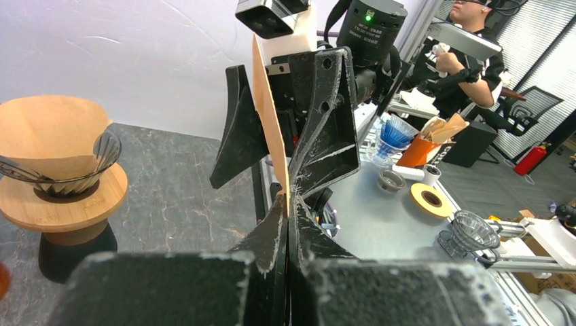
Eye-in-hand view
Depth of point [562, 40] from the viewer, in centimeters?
319.4 cm
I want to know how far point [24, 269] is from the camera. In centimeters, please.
38.2 cm
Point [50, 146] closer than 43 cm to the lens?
Yes
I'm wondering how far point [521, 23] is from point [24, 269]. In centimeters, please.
479.9 cm
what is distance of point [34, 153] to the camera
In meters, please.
0.306 m
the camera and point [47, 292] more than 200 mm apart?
Yes
